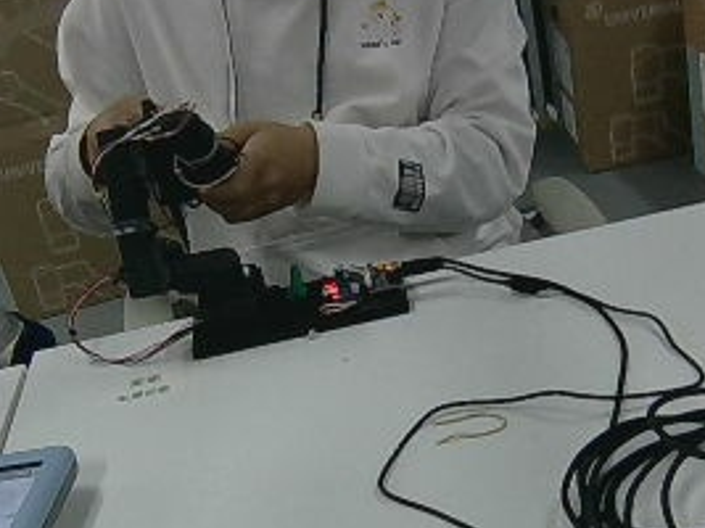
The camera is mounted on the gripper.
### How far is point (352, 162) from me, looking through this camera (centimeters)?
131.0 cm

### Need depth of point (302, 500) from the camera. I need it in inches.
34.1 in

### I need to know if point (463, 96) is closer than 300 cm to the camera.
yes

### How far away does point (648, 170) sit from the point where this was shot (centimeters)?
313.1 cm

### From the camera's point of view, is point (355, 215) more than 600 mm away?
yes

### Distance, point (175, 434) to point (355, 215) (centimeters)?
43.2 cm

